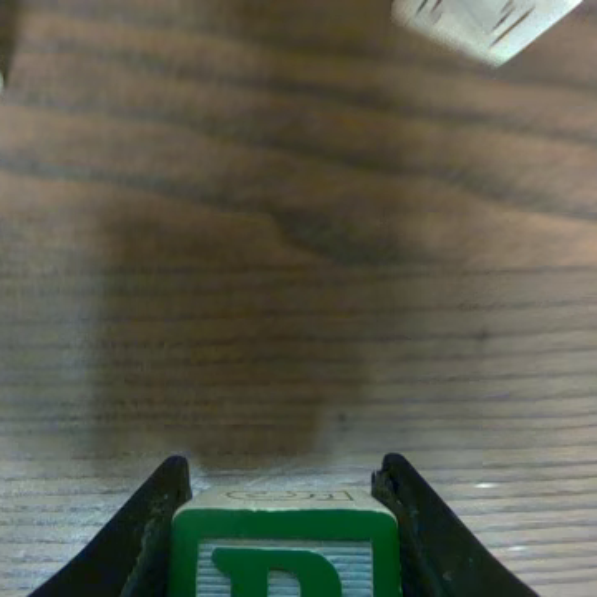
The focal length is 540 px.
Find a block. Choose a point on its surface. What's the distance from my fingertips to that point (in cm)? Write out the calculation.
Where the fingertips would meet: pixel (269, 489), depth: about 9.5 cm
Block: pixel (282, 544), depth: about 7.0 cm
Forward = object depth - fingertip depth = 7.0 - 9.5 = -2.5 cm
Right of the fingertips: about 0.2 cm
Down from the fingertips: about -0.2 cm
Total distance = sqrt(forward^2 + right^2 + down^2) = sqrt((-2.5)^2 + 0.2^2 + (-0.2)^2) = 2.5 cm
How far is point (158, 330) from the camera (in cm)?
11.9
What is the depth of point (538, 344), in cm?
12.7
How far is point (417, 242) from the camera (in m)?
0.124
